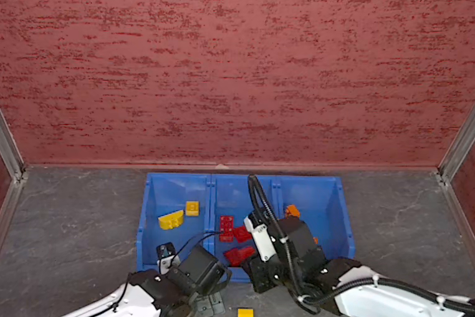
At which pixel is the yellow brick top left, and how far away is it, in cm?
(166, 222), 109.5 cm
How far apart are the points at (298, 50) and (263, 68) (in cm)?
8.6
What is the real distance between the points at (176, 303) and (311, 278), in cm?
20.8
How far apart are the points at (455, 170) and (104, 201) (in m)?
0.954
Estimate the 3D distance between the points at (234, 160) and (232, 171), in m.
0.033
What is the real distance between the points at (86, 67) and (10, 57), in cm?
17.1
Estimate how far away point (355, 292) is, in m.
0.614
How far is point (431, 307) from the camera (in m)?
0.529
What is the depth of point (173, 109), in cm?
111.7
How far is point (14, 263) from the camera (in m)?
1.055
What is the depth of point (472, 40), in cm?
98.1
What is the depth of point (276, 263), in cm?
79.3
